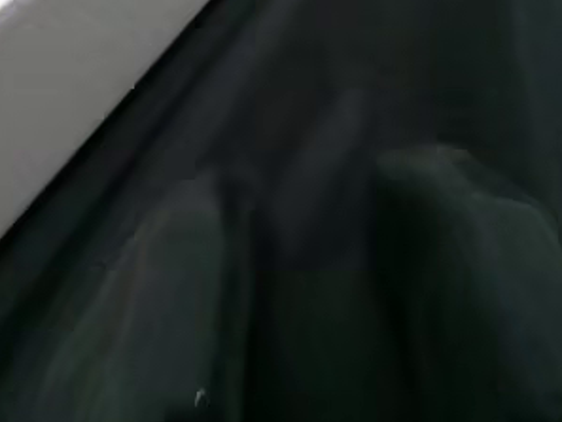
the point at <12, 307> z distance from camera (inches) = 3.7
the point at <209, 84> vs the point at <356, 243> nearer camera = point at <356, 243>
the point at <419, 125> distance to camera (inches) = 4.7
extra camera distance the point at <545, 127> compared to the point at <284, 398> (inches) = 1.3
